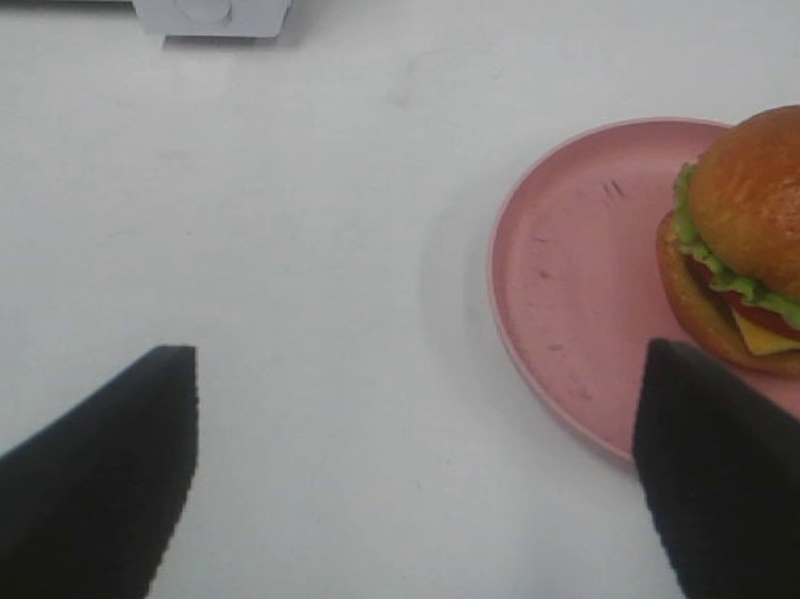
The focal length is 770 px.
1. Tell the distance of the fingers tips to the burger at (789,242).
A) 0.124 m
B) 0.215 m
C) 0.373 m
B
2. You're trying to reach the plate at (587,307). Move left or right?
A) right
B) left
A
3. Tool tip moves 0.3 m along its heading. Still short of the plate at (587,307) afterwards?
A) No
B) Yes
A
